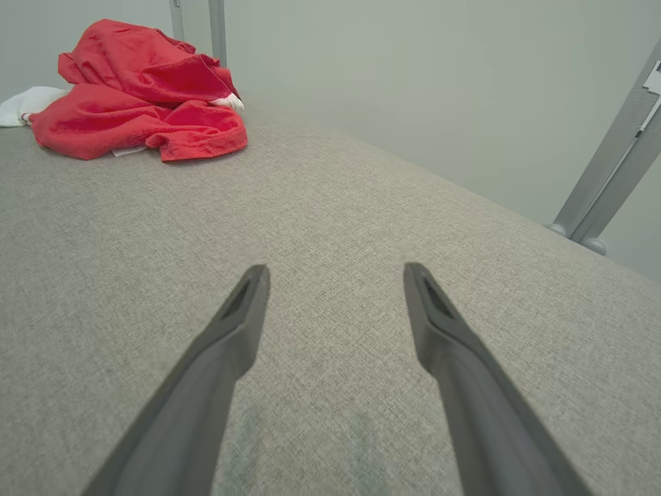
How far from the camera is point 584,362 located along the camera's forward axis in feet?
0.565

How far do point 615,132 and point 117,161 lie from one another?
1.913ft

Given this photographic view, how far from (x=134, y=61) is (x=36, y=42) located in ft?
1.515

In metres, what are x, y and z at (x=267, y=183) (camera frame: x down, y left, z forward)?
(-0.051, 0.050, 0.268)

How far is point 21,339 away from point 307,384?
13.2 cm

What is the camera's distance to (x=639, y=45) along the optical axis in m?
0.390

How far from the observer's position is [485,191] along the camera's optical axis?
581 mm

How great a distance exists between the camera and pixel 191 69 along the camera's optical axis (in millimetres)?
313

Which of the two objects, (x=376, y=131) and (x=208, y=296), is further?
(x=376, y=131)

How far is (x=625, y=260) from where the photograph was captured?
497 mm

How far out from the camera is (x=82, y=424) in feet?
0.406

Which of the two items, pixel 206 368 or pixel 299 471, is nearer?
pixel 206 368

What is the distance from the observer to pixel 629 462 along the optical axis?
0.134 meters

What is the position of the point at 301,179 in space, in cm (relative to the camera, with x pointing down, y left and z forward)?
(-5.7, 2.4, 28.3)

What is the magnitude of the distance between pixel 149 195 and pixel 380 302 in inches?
6.99

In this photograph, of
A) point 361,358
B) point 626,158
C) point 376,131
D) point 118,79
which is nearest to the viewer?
point 361,358

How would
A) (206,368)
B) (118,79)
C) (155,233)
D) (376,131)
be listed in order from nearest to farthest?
(206,368)
(155,233)
(118,79)
(376,131)

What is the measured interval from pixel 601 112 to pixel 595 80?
42mm

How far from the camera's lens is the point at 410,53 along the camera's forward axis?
56.7 centimetres

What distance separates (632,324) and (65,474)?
291 mm

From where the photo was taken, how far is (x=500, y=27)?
0.472 m

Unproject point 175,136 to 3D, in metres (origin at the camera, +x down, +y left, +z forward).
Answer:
(-0.091, 0.126, 0.270)

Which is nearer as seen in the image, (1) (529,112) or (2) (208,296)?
(2) (208,296)
